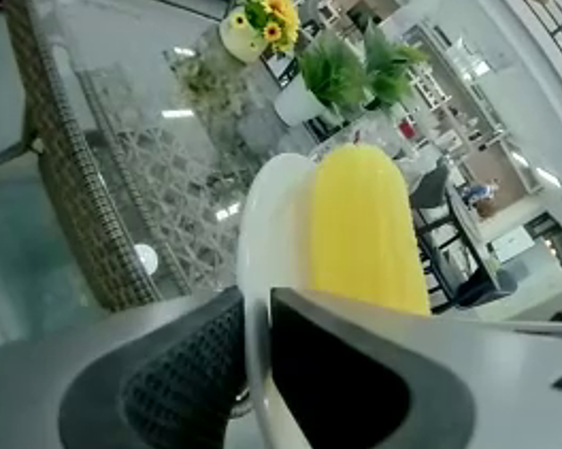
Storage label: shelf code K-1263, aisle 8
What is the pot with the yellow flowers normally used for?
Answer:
Holding flowers or plants
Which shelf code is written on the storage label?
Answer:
K-1263
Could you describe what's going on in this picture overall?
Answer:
A gripper is holding a white dish edge-on, with a yellow object that looks like corn beside it. Below is a glass-topped table with a woven frame, with potted green plants and yellow flowers nearby. The room behind is bright, with dark chairs and a cluttered background.
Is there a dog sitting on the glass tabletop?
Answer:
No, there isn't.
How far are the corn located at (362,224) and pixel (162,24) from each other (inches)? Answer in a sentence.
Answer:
Going straight from the corn located at (362,224) to pixel (162,24) covers 21.7in.
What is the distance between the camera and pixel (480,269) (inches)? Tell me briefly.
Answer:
Judging by eye, pixel (480,269) is 81.2in from the camera.
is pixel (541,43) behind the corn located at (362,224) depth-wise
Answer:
Yes.
